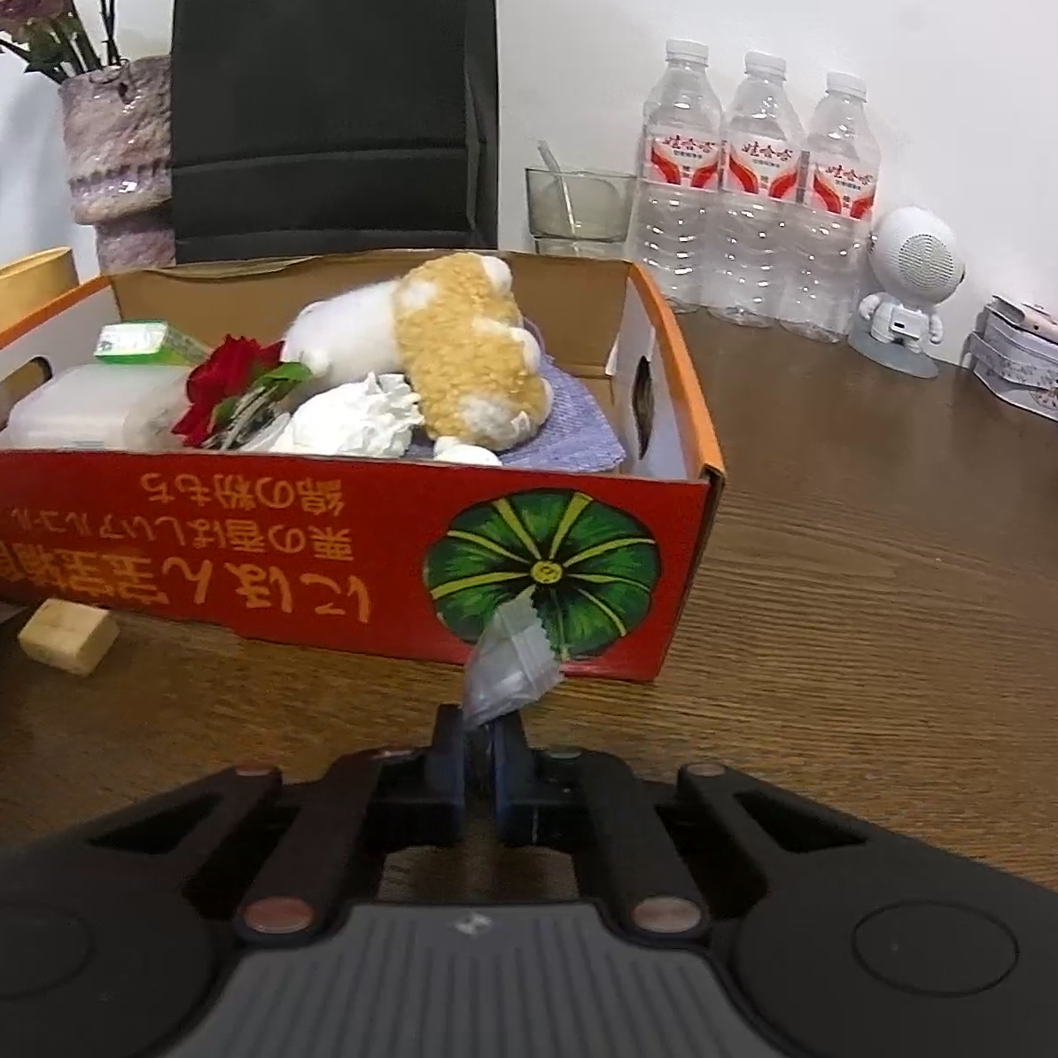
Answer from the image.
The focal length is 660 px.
**Do you know how wide the plush toy near (471,360) is? Tell me briefly.**
Width-wise, the plush toy near (471,360) comes in at 54 millimetres.

**What depth does the camera see the white cap near (845,84) at? Tell me briefly.**
The depth of the white cap near (845,84) is 333 millimetres.

